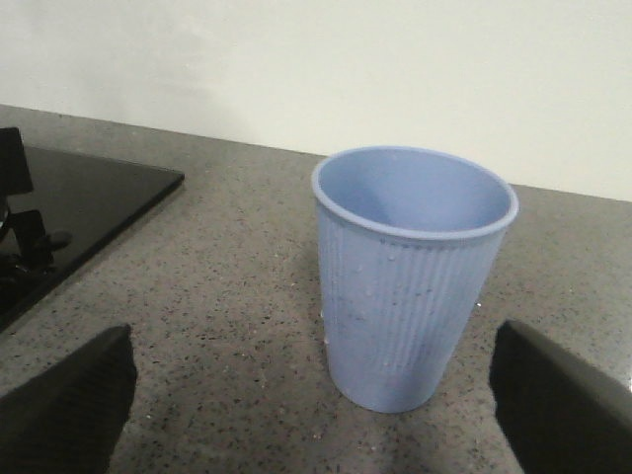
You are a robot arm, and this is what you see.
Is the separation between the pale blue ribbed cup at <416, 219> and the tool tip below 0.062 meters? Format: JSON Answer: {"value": false}
